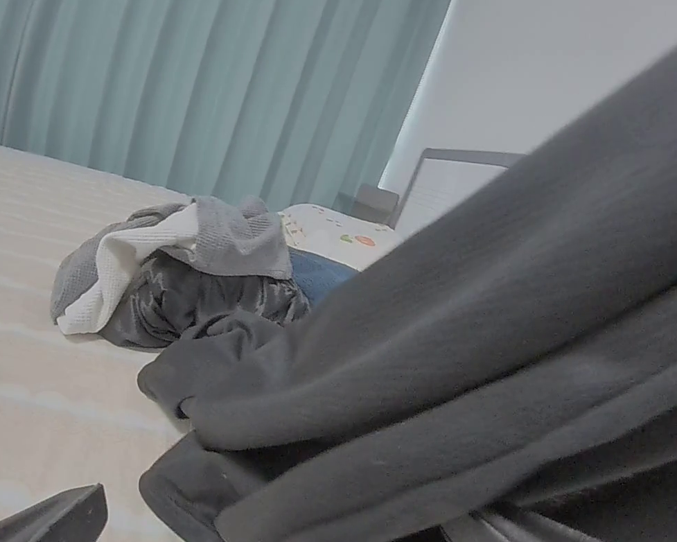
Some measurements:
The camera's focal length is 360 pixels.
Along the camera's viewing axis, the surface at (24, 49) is 1.029 m out.
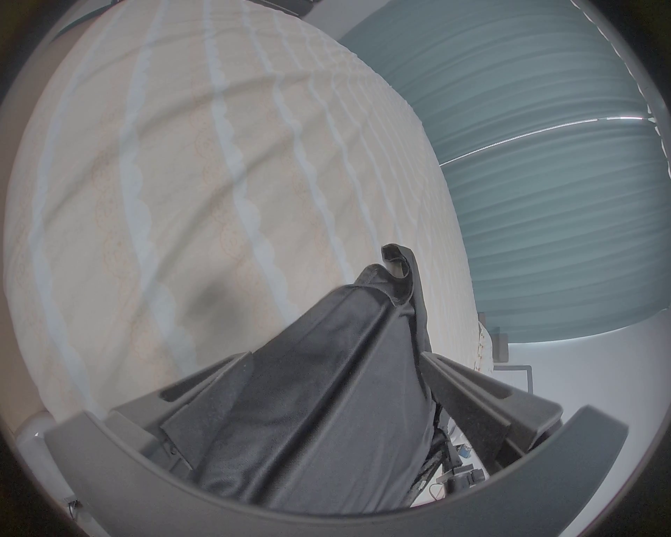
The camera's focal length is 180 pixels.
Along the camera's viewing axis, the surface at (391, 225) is 0.267 m out.
